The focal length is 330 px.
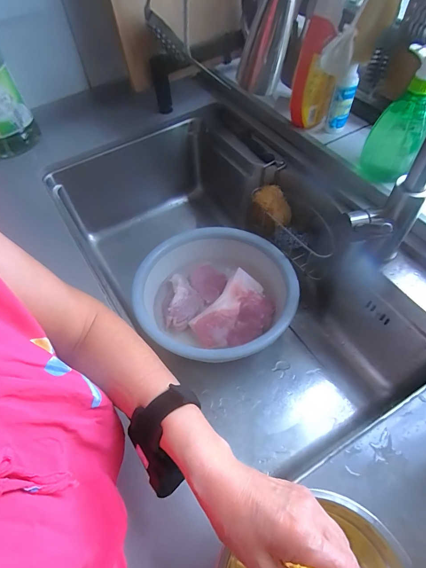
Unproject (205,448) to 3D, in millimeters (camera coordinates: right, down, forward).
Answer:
(-5, 134, 245)

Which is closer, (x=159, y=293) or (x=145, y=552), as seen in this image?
(x=145, y=552)

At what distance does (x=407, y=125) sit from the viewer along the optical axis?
0.539m

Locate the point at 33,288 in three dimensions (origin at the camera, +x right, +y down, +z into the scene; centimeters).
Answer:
(-15.0, 0.7, 27.4)

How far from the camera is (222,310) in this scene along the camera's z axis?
2.216 ft

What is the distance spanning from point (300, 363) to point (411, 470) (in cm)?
31.1

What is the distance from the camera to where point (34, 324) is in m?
0.265

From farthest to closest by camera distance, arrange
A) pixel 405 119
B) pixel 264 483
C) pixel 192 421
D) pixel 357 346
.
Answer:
1. pixel 357 346
2. pixel 405 119
3. pixel 192 421
4. pixel 264 483

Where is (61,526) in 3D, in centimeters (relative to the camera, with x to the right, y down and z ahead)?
(-11.1, 18.0, 21.7)

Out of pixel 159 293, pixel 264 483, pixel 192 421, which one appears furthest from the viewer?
pixel 159 293

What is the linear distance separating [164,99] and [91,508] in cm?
84.9

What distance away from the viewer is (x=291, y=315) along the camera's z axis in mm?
593

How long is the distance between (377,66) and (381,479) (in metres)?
0.624

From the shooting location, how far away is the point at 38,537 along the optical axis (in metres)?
0.187

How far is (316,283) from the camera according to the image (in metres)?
0.675

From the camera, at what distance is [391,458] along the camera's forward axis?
34.6cm

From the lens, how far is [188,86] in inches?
35.27

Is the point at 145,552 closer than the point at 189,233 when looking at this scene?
Yes

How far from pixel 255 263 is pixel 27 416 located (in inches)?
22.81

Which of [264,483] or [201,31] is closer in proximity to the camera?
[264,483]

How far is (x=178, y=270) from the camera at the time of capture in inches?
30.26

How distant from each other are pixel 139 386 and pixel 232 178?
64.2cm

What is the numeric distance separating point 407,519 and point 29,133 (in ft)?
3.256
